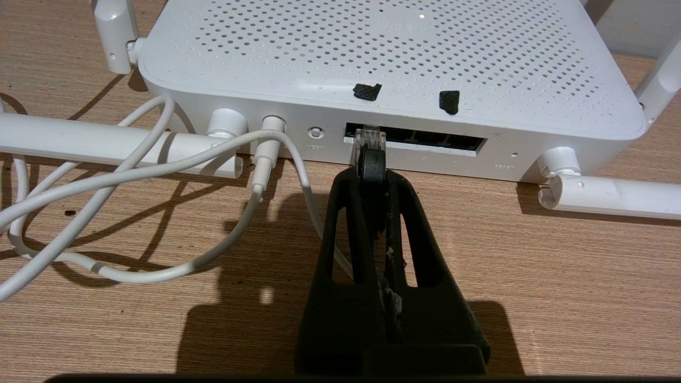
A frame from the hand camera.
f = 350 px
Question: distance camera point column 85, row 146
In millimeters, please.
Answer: 114

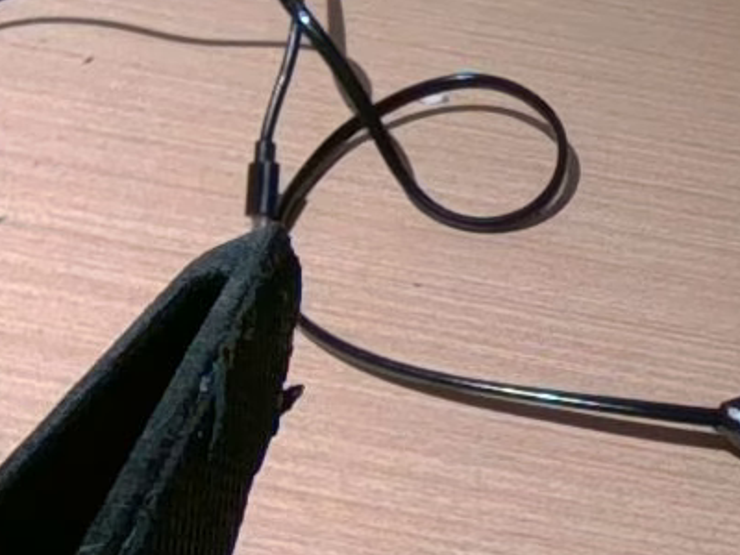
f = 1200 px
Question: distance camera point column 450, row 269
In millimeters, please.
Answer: 356

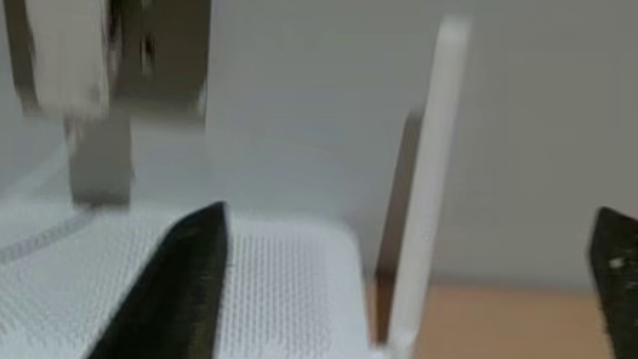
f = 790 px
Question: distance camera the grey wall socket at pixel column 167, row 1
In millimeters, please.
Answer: 343

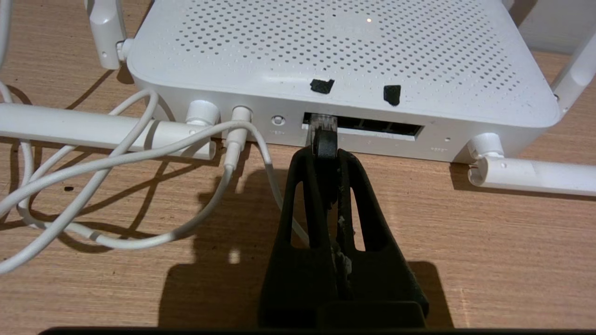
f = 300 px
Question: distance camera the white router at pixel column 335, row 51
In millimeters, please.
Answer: 140

